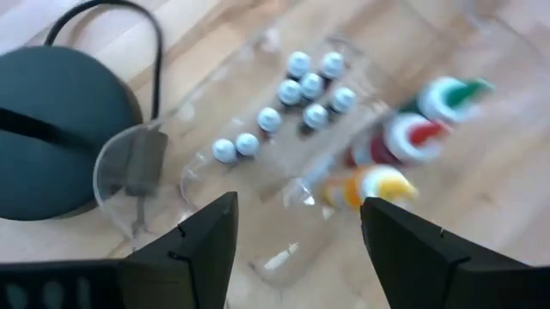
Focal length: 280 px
Query: Any idea how wide the white cap near <224, 151> is? Write numbers in words.
Result: Two centimetres
